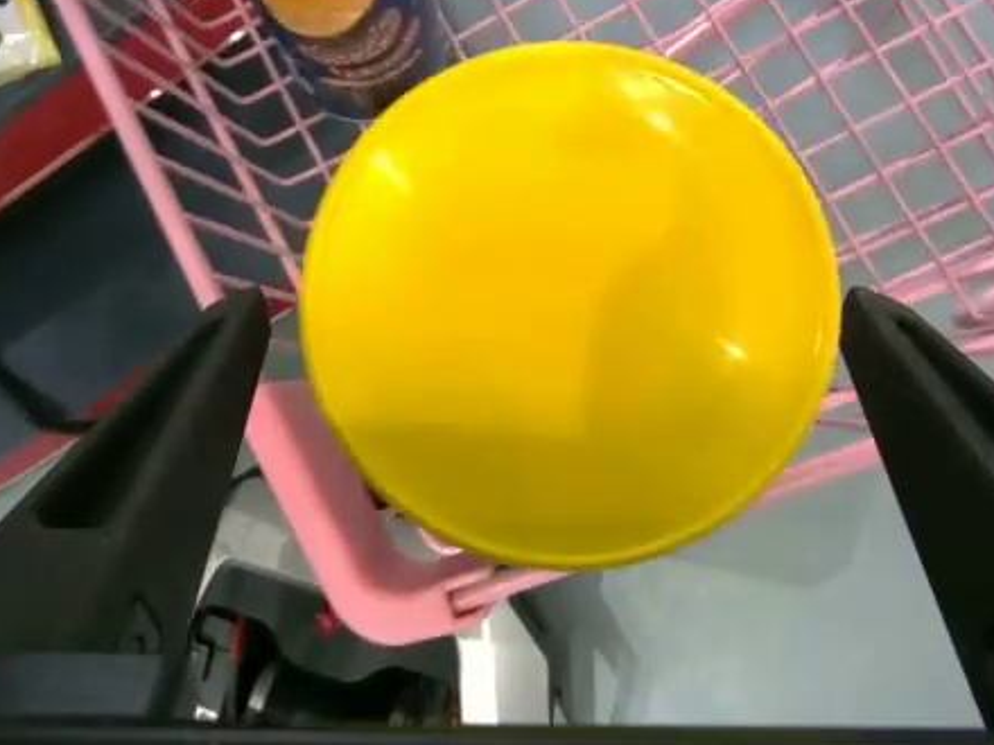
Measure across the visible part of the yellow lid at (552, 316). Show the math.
Physical size ≈ 7.7 cm
Edge pixels: (348, 453), (792, 157)
Size in pixels = √((792 − 348)² + (453 − 157)²) = 534 px
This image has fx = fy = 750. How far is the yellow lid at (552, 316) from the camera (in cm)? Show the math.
Distance from the camera = focal length × physical size ÷ size in pixels = 750 × 7.7 ÷ 534 = 10.8 cm
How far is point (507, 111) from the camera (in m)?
0.109
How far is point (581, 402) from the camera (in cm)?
10.3
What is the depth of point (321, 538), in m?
0.205
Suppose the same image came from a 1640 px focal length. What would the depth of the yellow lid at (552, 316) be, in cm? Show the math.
Distance from the camera = focal length × physical size ÷ size in pixels = 1640 × 7.7 ÷ 534 = 23.6 cm
